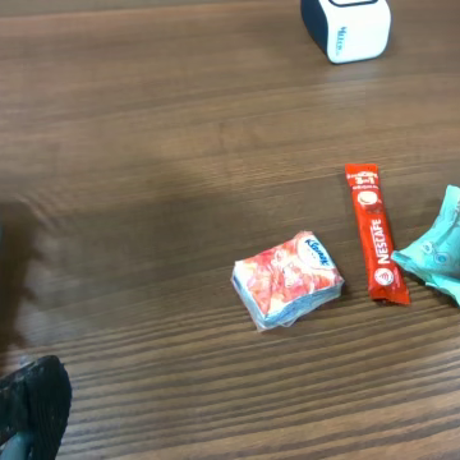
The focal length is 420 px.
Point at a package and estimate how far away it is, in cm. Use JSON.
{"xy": [288, 280], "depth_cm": 30.3}
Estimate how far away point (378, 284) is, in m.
0.323
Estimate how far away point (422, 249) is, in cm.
32.7
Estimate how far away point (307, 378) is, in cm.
29.0
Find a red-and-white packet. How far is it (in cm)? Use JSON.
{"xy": [387, 286], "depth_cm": 32.2}
